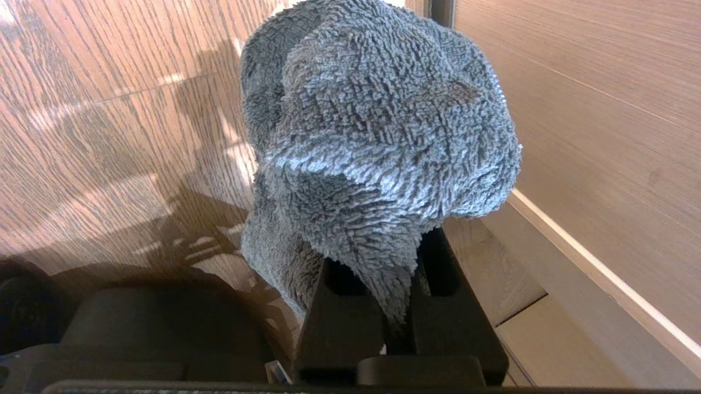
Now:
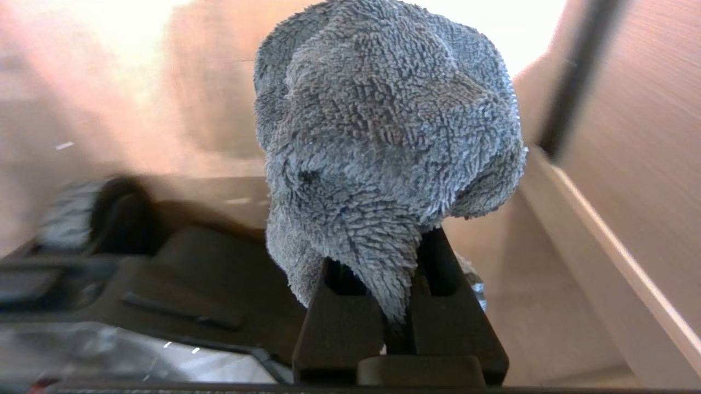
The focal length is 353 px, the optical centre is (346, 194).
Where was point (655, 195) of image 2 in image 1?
[523, 135]
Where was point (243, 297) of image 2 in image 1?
[178, 347]
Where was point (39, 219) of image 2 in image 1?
out of view
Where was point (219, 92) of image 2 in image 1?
[84, 140]
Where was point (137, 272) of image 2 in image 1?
[37, 366]
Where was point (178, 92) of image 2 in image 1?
[33, 151]
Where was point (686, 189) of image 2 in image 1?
[542, 123]
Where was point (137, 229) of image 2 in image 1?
[31, 315]
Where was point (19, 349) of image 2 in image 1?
out of view
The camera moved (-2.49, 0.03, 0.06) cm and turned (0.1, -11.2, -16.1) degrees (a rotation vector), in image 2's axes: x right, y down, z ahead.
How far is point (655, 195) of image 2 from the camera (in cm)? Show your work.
In image 1: (523, 135)
Lens distortion: too large to triangulate
Estimated depth ~ 28.1 cm
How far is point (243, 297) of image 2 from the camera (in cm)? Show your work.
In image 1: (178, 347)
Lens distortion: small
Without the rotation = (178, 347) rotated by (-0.1, 11.2, 16.1) degrees = (223, 296)
Shift in x = 223 - 243 = -20 px
Pixels from centre = 223 - 346 = -123 px
Depth = (focal length * move right - pixels from centre * move ahead) / shift = (353 * (-2.49) - (-123) * 0.06) / (-20) = (-878.97 - (-7.38)) / (-20) = -871.59 / (-20) = 43.6 cm
